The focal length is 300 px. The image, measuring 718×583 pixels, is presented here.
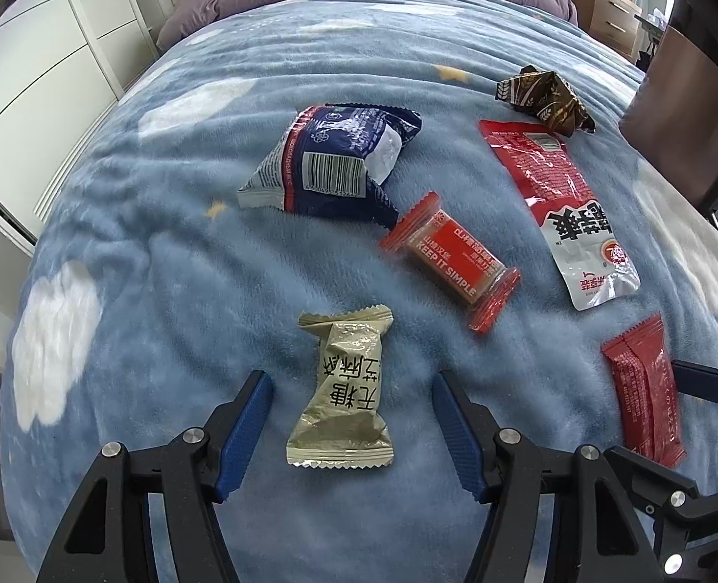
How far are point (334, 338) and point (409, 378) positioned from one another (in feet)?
0.115

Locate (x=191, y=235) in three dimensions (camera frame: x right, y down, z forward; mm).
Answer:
(-97, -33, 152)

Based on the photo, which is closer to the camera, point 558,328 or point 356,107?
point 558,328

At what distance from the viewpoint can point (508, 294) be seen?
0.122m

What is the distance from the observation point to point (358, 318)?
11.1cm

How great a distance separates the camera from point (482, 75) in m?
0.204

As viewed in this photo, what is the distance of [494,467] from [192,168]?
23.3cm

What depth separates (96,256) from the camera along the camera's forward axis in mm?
165

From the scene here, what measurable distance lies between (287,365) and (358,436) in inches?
1.62

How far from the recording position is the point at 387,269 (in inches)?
5.19

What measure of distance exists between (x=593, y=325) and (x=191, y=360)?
0.191 m

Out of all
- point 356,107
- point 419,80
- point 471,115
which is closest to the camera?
point 356,107

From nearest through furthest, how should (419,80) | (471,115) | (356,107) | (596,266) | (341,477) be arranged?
(341,477) → (596,266) → (356,107) → (471,115) → (419,80)

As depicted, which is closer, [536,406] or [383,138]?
[536,406]

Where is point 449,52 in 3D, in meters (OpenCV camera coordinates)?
(0.097, -0.250, 0.230)

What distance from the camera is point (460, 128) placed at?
169 mm

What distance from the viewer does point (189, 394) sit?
0.376 ft

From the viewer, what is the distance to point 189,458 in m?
0.061

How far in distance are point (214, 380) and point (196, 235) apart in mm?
85

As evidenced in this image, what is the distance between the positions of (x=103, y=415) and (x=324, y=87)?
0.915 feet

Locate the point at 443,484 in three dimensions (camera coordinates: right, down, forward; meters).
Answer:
(0.032, 0.073, 0.093)

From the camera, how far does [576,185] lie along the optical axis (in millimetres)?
139

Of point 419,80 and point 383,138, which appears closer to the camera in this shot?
point 383,138
